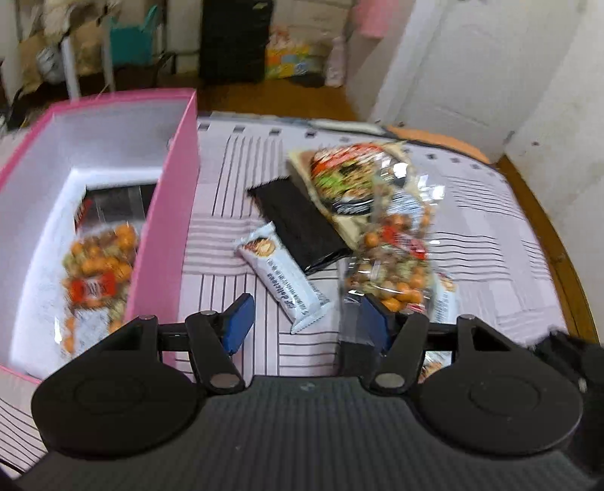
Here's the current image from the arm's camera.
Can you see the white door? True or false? True.
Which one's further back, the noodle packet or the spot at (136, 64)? My answer is the spot at (136, 64).
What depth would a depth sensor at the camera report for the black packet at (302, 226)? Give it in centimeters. Around 28.4 cm.
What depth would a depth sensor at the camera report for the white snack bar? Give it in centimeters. Estimated at 23.8 cm.
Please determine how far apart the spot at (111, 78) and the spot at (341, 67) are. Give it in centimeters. Roughly 123.7 cm.
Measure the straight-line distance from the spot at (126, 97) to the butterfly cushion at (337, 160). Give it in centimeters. I don't see a butterfly cushion.
